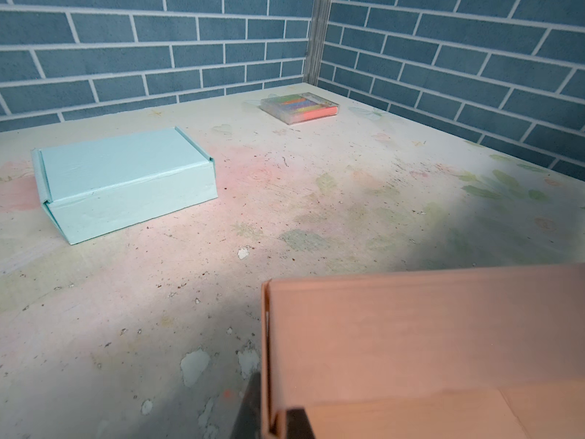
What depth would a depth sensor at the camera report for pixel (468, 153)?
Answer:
Looks like 50.2cm.
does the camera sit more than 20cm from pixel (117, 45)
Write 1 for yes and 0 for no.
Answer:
1
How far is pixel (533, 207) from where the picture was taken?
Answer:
Depth: 37.9cm.
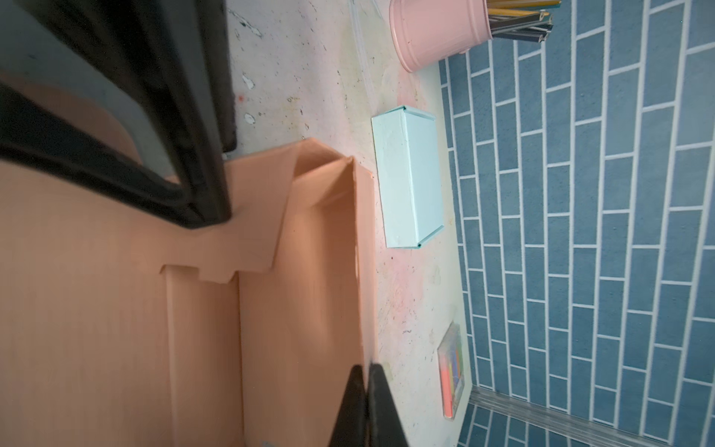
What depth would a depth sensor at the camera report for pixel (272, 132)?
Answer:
Looks like 18.9cm.
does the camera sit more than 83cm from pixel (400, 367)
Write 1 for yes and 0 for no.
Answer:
0
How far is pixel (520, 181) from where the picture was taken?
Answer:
Depth: 52.8cm.
